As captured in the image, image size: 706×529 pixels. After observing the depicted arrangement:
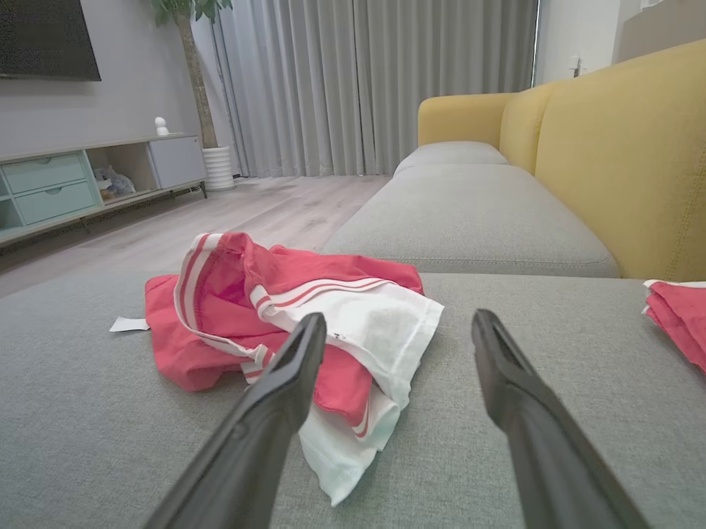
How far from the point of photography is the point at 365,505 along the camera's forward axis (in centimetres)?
18.5

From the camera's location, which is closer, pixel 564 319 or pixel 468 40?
pixel 564 319

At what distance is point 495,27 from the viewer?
306.3cm

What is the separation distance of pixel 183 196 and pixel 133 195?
0.704m

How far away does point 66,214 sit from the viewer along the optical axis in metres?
2.062

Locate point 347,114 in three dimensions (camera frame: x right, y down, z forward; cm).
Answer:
(-4.3, -143.1, 362.3)

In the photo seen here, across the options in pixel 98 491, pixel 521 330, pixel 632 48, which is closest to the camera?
pixel 98 491

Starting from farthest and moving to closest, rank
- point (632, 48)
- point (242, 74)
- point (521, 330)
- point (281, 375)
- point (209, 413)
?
point (242, 74), point (632, 48), point (521, 330), point (209, 413), point (281, 375)

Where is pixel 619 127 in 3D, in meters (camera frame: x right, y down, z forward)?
(0.527, -0.275, 0.678)

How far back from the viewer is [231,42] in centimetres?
366.8

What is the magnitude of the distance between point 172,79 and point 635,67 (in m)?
3.434

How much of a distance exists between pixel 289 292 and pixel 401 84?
357.7cm

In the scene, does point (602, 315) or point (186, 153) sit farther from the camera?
point (186, 153)

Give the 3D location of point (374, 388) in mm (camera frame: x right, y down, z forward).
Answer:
(14, 80, 229)

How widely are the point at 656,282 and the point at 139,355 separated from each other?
0.474 meters

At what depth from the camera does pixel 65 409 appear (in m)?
0.282

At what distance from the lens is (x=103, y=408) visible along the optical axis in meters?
0.278

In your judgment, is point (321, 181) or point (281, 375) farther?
point (321, 181)

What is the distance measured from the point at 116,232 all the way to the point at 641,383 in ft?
8.715

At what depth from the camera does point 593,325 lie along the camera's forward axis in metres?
0.310

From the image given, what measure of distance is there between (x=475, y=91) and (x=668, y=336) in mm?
3489

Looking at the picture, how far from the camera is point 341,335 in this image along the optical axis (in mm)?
229

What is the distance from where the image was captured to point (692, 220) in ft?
1.554
